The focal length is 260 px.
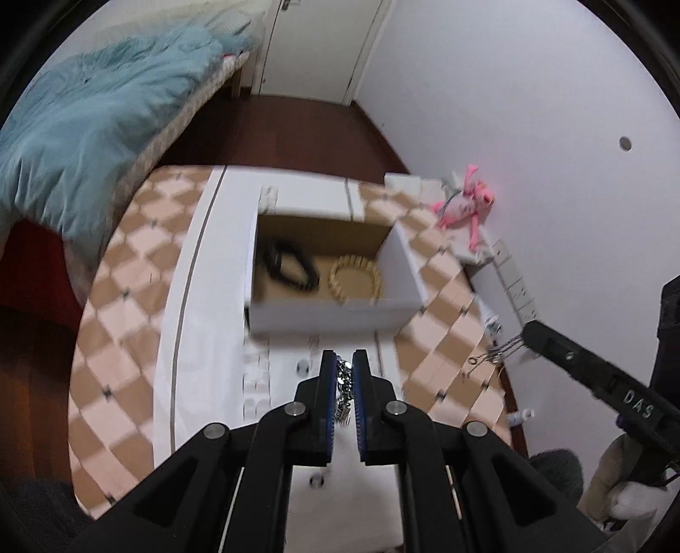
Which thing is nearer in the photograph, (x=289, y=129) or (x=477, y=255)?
(x=477, y=255)

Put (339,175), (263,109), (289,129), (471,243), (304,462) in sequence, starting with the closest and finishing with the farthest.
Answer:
(304,462), (471,243), (339,175), (289,129), (263,109)

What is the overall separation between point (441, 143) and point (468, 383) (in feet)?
3.861

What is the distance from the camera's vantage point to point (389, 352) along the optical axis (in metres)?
0.303

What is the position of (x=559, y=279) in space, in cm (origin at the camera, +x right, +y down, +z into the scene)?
(67.7, -3.0, 60.0)

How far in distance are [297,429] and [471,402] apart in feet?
1.003

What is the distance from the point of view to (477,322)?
0.372m

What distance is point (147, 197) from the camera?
319 mm

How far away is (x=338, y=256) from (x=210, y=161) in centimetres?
114.8

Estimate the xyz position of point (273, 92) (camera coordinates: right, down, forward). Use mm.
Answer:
(-613, -1774, 1797)

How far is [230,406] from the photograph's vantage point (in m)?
0.219

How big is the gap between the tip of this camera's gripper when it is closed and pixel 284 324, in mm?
135

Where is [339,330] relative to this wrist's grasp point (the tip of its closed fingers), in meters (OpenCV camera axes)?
(-0.003, 0.011, 0.158)

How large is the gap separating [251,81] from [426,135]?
1653mm

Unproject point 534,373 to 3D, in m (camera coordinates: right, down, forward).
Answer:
(0.656, 0.287, 0.680)

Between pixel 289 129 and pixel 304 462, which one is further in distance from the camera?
pixel 289 129

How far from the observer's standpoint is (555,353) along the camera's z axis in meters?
0.118

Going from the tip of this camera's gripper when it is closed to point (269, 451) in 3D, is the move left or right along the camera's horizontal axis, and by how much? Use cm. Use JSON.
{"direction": "left", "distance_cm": 2.0}

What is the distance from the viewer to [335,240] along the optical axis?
332 millimetres

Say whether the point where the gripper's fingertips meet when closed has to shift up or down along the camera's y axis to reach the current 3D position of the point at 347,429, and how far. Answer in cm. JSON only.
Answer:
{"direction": "down", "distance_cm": 10.9}

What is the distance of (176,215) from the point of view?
1.042 ft

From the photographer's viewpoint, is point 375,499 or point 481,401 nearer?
point 375,499

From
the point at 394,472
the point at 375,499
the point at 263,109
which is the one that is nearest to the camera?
the point at 375,499

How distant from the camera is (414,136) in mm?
1276

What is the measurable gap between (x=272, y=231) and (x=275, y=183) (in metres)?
0.162

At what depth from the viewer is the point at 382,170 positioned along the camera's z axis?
145.6 cm

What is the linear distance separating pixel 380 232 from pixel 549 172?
2.422 ft
